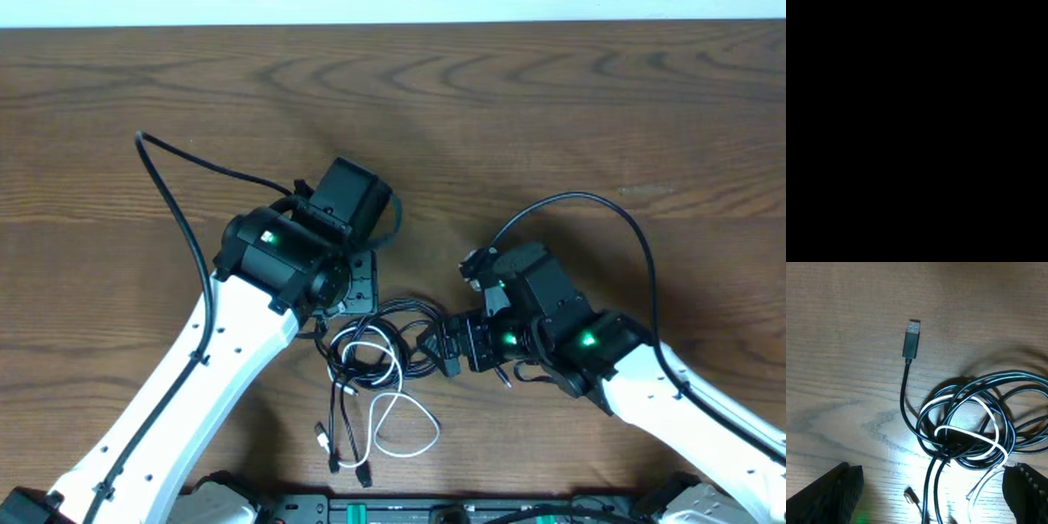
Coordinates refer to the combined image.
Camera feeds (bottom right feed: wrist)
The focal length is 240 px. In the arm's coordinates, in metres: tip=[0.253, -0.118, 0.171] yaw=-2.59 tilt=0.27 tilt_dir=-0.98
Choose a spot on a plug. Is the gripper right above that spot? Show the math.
Plug: pixel (911, 338)
Going straight down, the gripper lands at: (934, 394)
Gap right in the image ≈ -0.025 m
Gap up in the image ≈ 0.062 m
Image right, in the arm's axes = (cos(yaw), sin(yaw)) = (cos(-2.59), sin(-2.59)) = (-0.852, -0.524)
Image up, in the arm's axes = (-sin(yaw), cos(yaw)) = (0.524, -0.852)
Move = gap right × image right + gap up × image up = -0.025 × (-0.852, -0.524) + 0.062 × (0.524, -0.852) = (0.054, -0.040) m
New position = tip + move = (0.253, -0.118) + (0.054, -0.040) = (0.307, -0.158) m
Length of the move = √(0.054² + (-0.040)²) = 0.067 m
Lined up (within 0.02 m)? 0.067 ≥ 0.02, so no
